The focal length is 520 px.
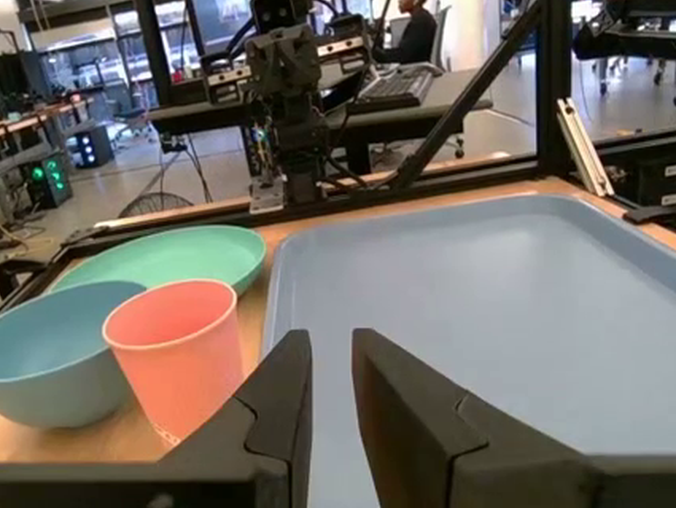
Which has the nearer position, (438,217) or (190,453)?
(190,453)

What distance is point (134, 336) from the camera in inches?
12.59

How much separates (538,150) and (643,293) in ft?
1.228

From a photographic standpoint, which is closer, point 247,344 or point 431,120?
point 247,344

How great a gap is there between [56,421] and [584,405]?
354 mm

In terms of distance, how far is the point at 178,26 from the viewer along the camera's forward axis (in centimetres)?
114.5

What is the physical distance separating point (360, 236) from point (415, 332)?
0.231 m

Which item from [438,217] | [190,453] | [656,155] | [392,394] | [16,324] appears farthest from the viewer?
[656,155]

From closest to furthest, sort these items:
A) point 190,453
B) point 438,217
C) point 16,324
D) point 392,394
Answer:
1. point 190,453
2. point 392,394
3. point 16,324
4. point 438,217

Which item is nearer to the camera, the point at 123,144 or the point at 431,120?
the point at 431,120

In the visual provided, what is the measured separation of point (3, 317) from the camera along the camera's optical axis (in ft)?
1.334

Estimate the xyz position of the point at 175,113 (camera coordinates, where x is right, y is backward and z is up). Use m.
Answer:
(-0.389, -1.197, 0.335)

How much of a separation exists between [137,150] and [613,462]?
5616 mm

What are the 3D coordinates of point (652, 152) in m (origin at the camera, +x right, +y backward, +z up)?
(0.444, -0.784, 0.145)

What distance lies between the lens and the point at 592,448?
1.013 ft

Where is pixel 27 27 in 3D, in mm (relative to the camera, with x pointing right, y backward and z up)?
(-2960, -4585, 2166)

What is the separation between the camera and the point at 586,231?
57.9cm

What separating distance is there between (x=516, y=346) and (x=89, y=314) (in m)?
0.359

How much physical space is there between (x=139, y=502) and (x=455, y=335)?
0.415m

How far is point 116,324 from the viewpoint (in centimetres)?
31.0

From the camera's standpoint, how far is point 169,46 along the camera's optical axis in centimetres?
115.6

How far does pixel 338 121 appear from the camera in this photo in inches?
42.73

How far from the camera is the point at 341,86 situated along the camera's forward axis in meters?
1.357
